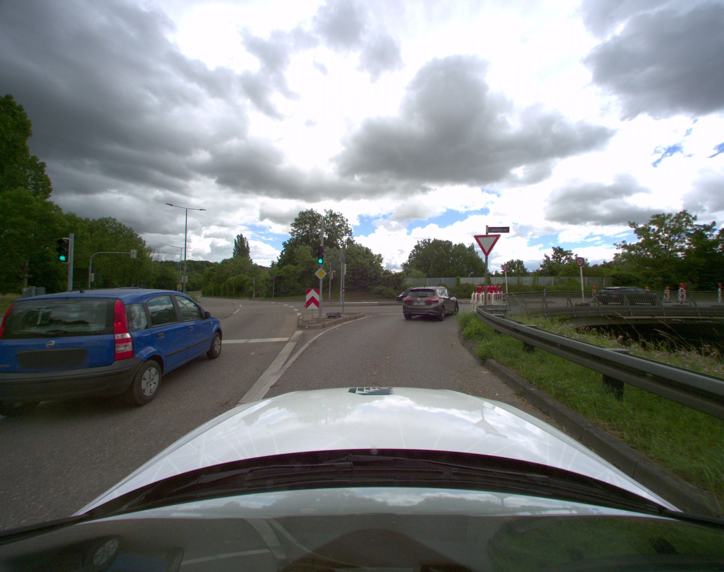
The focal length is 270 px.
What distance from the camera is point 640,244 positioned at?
3399 cm

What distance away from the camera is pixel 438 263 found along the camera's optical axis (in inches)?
2085

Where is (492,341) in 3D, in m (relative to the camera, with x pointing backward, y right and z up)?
(-6.07, 2.81, -1.26)

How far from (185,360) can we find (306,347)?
9.27 feet

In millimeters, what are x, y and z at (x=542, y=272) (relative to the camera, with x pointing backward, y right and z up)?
(-41555, 26819, 1813)

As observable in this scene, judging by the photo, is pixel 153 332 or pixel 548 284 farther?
pixel 548 284

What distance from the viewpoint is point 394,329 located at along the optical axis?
9.61 metres

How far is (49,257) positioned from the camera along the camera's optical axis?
1989 inches

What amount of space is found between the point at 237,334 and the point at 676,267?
159 feet

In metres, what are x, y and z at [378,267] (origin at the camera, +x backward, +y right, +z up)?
(-32.62, 1.32, 1.97)

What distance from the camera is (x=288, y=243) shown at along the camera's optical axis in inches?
1744

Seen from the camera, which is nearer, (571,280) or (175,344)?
(175,344)

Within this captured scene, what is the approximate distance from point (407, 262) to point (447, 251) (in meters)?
17.5

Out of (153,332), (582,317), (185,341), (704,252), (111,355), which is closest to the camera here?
(111,355)

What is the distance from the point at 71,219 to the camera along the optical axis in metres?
24.0

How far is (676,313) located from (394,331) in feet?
64.6

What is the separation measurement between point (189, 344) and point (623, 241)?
48249 mm

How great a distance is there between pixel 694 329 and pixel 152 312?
40.9 meters

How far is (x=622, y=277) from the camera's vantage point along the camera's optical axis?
107ft

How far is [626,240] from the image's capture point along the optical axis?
35.2 meters

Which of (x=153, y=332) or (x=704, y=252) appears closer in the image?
(x=153, y=332)

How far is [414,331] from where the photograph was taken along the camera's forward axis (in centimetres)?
922

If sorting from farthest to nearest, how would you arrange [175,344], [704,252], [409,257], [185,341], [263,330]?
1. [409,257]
2. [704,252]
3. [263,330]
4. [185,341]
5. [175,344]
